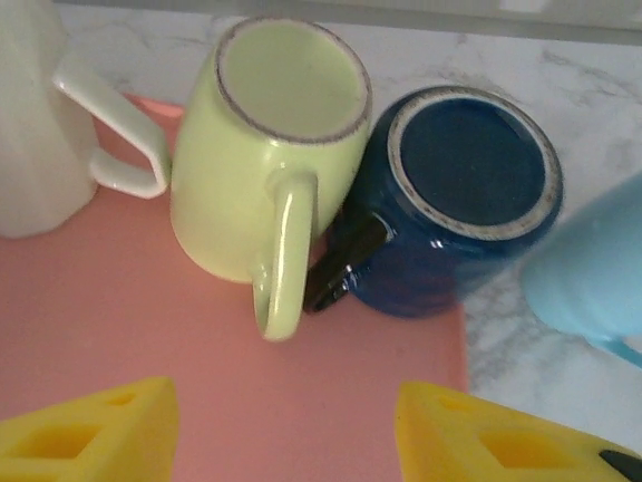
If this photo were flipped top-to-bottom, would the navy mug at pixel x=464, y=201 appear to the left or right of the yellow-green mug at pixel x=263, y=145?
Right

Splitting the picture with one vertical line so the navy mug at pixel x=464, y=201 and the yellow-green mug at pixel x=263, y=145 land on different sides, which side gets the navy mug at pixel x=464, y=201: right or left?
Right

